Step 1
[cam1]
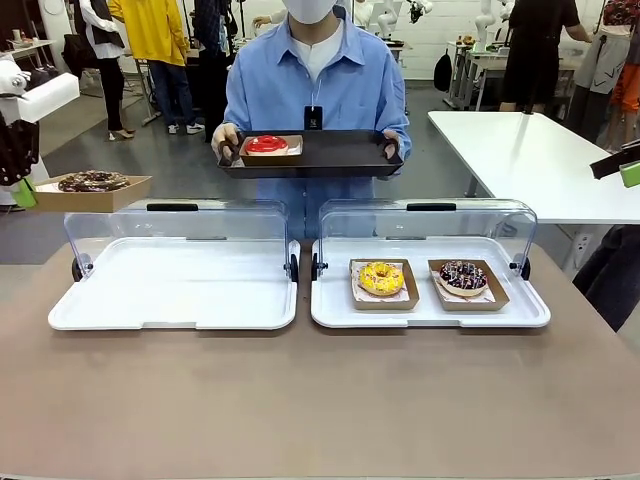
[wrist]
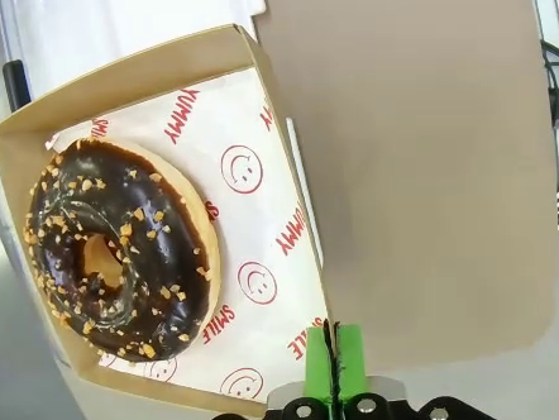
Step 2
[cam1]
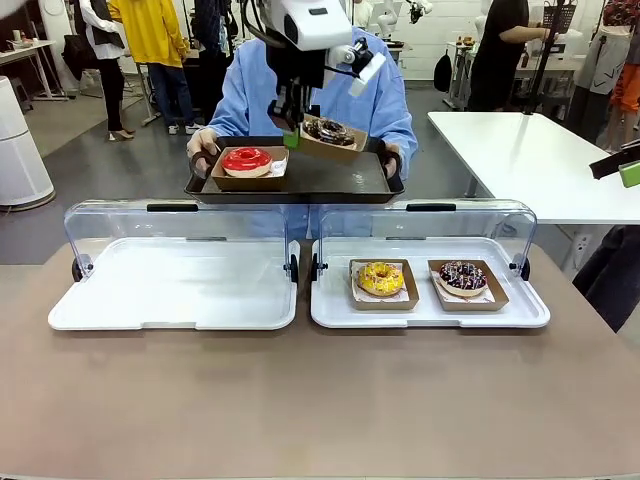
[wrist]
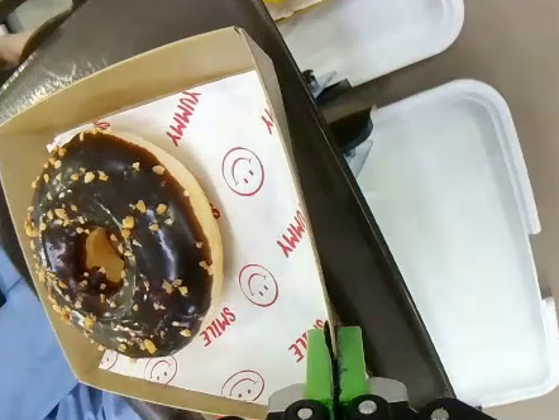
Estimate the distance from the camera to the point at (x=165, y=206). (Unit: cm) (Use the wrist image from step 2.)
14.3 centimeters
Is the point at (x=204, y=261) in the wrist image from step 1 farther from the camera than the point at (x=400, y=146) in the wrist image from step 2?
No
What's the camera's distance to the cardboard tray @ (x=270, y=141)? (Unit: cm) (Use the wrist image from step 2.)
14.7 centimeters
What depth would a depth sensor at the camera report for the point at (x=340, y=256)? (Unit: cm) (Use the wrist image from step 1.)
47.1 centimeters
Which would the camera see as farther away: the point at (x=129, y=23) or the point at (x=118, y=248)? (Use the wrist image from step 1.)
The point at (x=129, y=23)
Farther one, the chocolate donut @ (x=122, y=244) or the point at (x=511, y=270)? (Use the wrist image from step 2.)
The point at (x=511, y=270)
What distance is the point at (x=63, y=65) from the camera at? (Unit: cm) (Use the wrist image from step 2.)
24.0 centimeters
